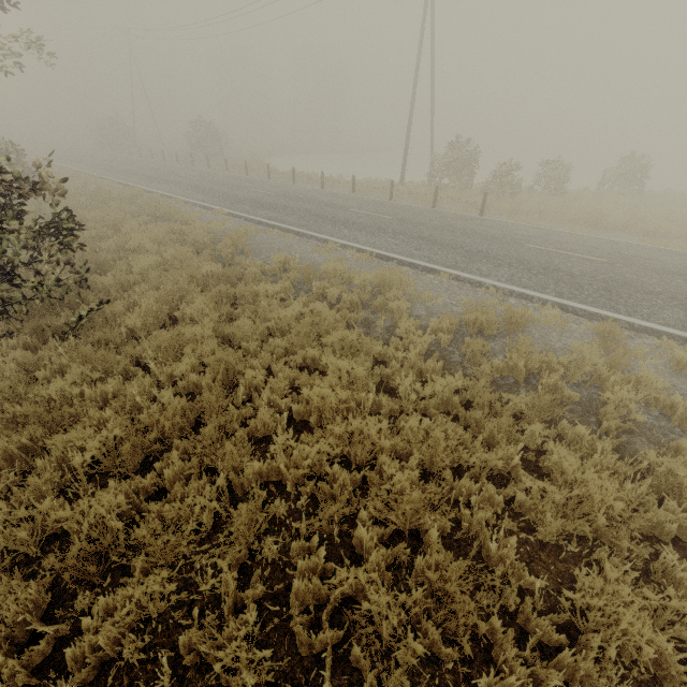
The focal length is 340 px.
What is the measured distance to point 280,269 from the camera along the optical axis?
926 centimetres

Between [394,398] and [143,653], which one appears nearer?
[143,653]

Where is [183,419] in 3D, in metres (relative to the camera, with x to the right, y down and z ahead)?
(-2.13, 1.01, 4.56)

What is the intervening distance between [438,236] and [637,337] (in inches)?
259

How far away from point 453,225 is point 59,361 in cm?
1246

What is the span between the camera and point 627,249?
36.4 ft

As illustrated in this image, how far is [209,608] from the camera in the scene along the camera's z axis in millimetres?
3031

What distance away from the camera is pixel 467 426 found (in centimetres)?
495

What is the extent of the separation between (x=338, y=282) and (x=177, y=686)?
7242mm

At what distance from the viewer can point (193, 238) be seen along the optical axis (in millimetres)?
10852

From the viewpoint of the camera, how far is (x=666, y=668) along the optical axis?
2600mm

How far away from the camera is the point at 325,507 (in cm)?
371

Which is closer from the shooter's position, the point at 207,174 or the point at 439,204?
the point at 439,204

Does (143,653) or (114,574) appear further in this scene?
(114,574)

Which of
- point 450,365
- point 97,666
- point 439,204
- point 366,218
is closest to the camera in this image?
point 97,666

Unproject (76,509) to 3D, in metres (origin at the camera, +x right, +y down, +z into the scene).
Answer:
(-2.63, 1.64, 3.39)

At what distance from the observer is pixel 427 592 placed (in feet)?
9.70

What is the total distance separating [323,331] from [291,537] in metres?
3.58

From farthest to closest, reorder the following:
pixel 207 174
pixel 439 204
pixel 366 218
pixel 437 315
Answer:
pixel 207 174 > pixel 439 204 > pixel 366 218 > pixel 437 315

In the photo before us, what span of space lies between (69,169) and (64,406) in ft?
98.9

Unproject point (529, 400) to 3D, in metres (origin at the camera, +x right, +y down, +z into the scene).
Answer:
(2.58, 0.80, 4.76)

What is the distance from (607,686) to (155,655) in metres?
3.39
